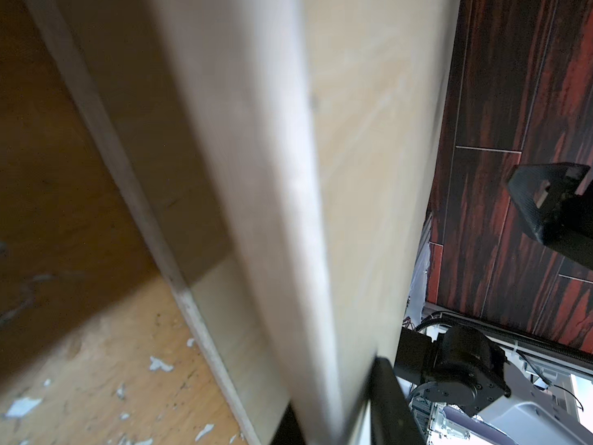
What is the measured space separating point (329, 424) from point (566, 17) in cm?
54.0

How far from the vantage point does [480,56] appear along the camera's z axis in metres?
0.40

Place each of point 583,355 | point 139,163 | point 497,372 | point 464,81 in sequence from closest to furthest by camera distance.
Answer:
point 139,163 → point 497,372 → point 464,81 → point 583,355

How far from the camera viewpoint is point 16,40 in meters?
0.07

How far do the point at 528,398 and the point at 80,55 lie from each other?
0.46m

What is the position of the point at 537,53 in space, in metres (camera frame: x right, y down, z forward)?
(0.359, -0.237, 0.349)

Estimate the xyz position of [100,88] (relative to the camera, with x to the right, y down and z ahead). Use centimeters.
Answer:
(-5.2, -3.4, 8.4)

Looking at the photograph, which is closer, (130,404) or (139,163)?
(139,163)

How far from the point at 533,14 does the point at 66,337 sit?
565 millimetres

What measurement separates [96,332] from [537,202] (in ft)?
0.93

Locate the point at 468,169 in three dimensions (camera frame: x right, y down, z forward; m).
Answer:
(0.336, -0.097, 0.484)

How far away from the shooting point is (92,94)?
0.274 ft

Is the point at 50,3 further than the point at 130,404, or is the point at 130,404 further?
the point at 130,404

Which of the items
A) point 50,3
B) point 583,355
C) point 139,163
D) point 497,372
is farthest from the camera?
point 583,355

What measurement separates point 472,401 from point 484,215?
1.124 ft

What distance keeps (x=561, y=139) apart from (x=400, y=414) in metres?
0.53

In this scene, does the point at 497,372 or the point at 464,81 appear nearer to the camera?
the point at 497,372

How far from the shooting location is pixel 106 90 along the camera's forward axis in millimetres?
85

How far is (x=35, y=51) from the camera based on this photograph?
0.08 metres

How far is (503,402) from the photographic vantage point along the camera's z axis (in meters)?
0.29

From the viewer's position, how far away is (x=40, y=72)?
0.08 meters

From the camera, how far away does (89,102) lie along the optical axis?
0.08 meters

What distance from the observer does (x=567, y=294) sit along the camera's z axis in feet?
1.56
